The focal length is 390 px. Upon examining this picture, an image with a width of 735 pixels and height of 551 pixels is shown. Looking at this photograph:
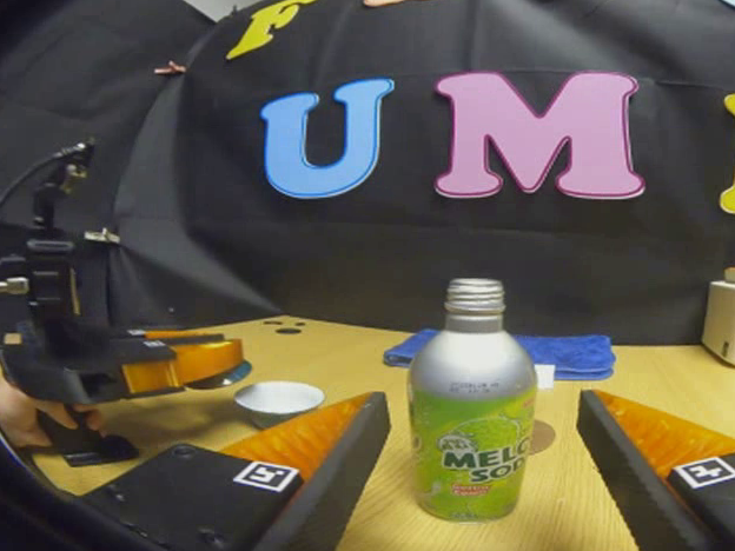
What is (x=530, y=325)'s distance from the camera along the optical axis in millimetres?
644

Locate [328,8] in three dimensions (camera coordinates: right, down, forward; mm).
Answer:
(-158, -743, 751)

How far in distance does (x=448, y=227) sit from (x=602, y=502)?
0.575 meters

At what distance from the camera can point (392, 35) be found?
67.8 centimetres

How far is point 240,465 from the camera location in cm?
8.6

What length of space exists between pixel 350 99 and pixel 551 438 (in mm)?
764

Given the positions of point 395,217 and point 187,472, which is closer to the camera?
point 187,472

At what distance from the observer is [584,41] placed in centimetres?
49.8

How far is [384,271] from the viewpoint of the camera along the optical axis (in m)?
0.767

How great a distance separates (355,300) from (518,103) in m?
0.543

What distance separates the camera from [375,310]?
796 mm

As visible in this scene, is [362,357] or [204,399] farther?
[362,357]

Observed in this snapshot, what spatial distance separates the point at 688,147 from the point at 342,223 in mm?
677

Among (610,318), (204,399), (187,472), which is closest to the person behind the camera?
(187,472)

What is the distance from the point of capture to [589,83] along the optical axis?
0.510m

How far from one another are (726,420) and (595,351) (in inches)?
10.64

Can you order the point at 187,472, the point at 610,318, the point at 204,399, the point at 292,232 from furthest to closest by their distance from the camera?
1. the point at 292,232
2. the point at 610,318
3. the point at 204,399
4. the point at 187,472

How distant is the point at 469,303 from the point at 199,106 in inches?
41.34

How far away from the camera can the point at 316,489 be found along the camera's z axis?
3.22 inches

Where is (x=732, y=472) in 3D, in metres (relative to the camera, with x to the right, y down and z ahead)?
(0.079, 0.053, 0.047)

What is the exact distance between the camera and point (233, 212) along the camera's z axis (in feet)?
2.928

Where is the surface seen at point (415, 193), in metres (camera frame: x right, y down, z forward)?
(0.085, -0.174, 0.705)

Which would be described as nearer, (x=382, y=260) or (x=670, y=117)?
(x=670, y=117)
